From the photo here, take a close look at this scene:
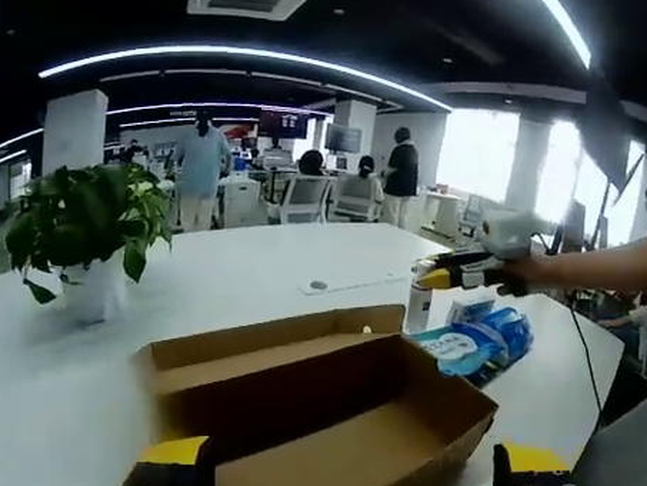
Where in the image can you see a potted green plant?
(92,225)

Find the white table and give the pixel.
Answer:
(27, 406)

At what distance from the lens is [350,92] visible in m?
5.417

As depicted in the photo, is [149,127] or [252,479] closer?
[252,479]

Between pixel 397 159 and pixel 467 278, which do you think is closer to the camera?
pixel 467 278

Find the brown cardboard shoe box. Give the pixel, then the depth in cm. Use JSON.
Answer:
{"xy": [327, 432], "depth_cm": 28.4}

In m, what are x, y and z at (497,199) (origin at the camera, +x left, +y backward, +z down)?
(-2.741, -4.248, -0.824)

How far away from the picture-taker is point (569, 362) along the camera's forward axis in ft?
1.399

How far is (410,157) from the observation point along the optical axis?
3.412 meters

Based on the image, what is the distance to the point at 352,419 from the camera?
30.5 cm

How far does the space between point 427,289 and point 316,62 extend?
4.483 m

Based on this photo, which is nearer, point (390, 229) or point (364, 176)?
point (390, 229)

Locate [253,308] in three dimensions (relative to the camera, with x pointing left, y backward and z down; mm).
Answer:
(134, -553, 119)

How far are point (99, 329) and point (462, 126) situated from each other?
5.704 metres

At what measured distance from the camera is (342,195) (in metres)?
3.577

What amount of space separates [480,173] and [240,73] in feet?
14.395

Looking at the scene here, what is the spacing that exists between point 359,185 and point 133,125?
5321 mm

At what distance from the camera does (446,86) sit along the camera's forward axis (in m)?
4.195

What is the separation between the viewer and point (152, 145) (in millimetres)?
5509

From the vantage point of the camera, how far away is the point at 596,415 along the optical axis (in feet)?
0.905
